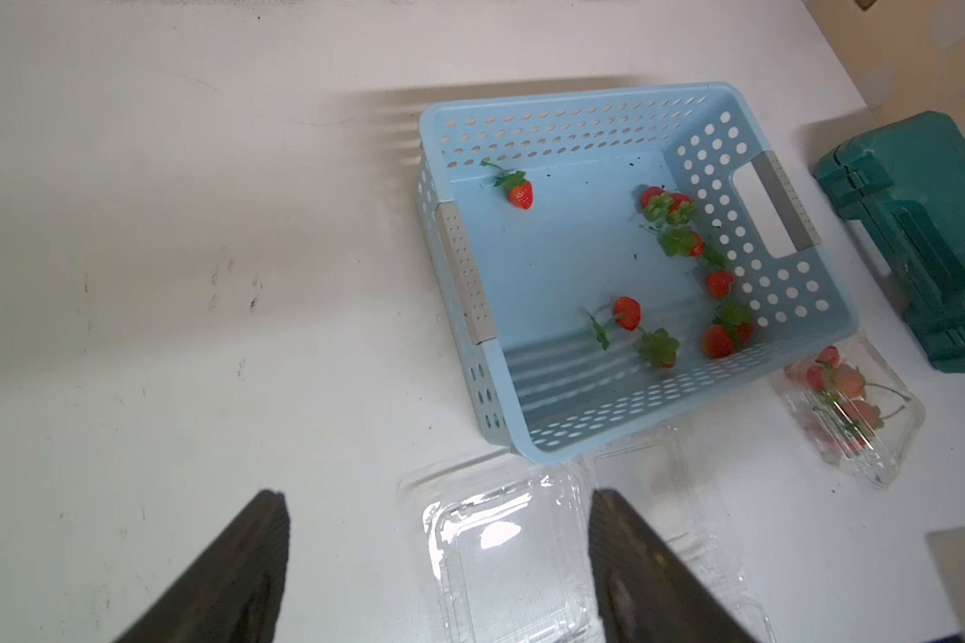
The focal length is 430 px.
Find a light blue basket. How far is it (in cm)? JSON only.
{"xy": [559, 107], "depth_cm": 32.1}
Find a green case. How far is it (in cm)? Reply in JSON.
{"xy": [947, 243], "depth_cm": 42.9}
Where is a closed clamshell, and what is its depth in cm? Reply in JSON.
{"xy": [868, 452], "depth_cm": 38.1}
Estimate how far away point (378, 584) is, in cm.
25.6
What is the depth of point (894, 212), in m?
0.44
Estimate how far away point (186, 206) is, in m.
0.30
